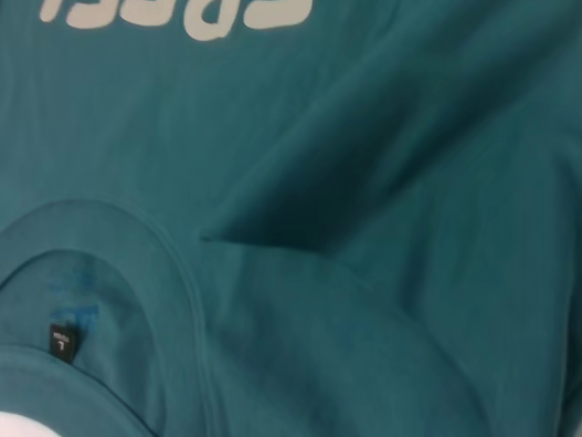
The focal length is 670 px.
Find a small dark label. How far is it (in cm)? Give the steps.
Location: (64, 340)
Opposite edges: (59, 359), (65, 326)
Size in pixels = √((65 − 59)² + (359 − 326)²) = 34 px
Real size ≈ 1.5 cm
Depth = focal length × real size / size in pixels = 670 × 1.5 / 34 = 29.6 cm
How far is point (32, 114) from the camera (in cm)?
35.2
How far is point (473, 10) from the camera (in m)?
0.23
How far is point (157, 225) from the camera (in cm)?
29.5
